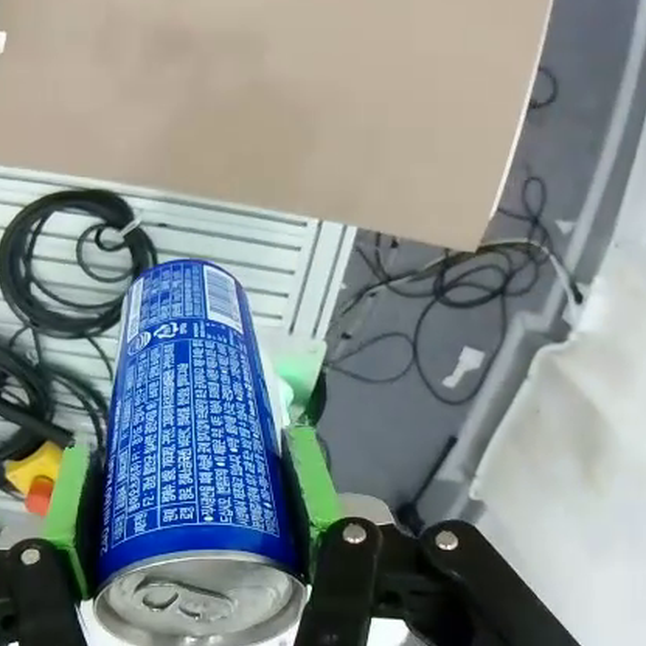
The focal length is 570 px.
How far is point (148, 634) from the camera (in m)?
0.116
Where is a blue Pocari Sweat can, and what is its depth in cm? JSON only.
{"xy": [196, 566], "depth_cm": 10.3}
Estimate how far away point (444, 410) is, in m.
1.752
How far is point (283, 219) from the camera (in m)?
0.627
